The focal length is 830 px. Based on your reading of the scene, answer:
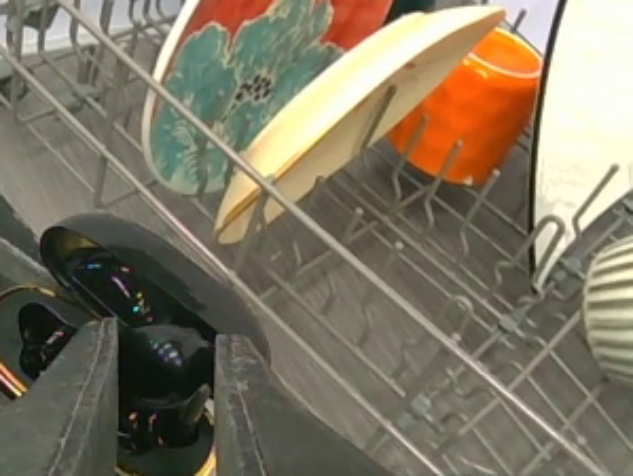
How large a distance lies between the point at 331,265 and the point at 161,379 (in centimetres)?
43.2

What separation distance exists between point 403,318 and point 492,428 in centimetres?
8.8

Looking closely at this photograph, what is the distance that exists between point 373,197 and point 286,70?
0.404 ft

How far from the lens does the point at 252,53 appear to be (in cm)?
50.0

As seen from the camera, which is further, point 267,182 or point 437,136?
point 437,136

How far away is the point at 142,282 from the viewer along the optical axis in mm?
157

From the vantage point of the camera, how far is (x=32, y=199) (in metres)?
0.538

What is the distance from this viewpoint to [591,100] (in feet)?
1.791

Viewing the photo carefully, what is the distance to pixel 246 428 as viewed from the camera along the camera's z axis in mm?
97

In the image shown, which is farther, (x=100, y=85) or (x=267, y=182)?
(x=100, y=85)

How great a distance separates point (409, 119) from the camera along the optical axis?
589 mm

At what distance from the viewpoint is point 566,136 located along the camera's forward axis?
53.0cm

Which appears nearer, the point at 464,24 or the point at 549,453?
the point at 464,24

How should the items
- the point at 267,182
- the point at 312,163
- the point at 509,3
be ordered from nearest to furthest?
the point at 267,182 → the point at 312,163 → the point at 509,3

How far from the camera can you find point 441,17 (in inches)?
16.01

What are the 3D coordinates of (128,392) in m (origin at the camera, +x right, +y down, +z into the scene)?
(-0.034, 0.028, 0.145)

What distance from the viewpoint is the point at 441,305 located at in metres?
0.570

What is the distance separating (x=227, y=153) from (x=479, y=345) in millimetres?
245

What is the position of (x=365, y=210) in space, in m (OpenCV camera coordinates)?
(0.033, -0.019, 0.606)

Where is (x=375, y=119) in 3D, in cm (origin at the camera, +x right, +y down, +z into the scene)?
(3.6, -7.5, 54.4)

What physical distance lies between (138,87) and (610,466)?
420 mm

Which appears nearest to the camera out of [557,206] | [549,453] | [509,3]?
[549,453]
